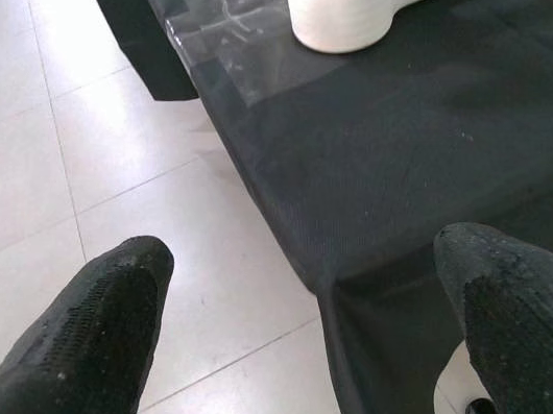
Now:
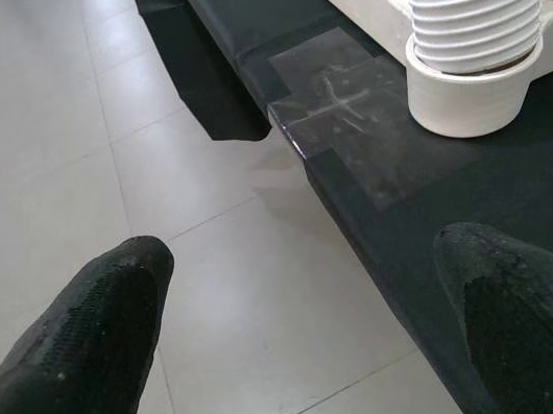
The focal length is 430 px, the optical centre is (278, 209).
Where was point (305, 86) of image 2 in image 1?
[203, 4]
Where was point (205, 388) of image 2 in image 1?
hidden
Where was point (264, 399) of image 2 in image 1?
[198, 351]
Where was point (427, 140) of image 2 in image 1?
[305, 49]
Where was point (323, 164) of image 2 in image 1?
[206, 70]
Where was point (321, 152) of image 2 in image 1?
[207, 61]
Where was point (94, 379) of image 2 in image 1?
on the gripper
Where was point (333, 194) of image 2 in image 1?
[209, 95]
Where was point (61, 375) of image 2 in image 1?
on the gripper
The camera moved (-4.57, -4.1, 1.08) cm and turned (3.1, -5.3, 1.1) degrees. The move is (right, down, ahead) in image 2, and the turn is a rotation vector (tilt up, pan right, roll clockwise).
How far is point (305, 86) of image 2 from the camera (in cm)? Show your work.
Match in image 1: (203, 4)
Lens distortion: small
Without the rotation = (203, 4) rotated by (-3.1, 5.3, -1.1) degrees = (241, 35)
Parallax in x = 241 − 305 = -64 px
Pixels from centre = 241 − 278 = -37 px
Depth = (focal length × move right − pixels from centre × move ahead) ÷ parallax = (430 × (-4.57) − (-37) × 1.08) ÷ (-64) = (-1965.1 − (-39.96)) ÷ (-64) = -1925.14 ÷ (-64) = 30.1 cm
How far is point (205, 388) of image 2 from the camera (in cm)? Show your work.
Match in image 1: hidden, so can't triangulate
Estimated depth ≈ 87.3 cm
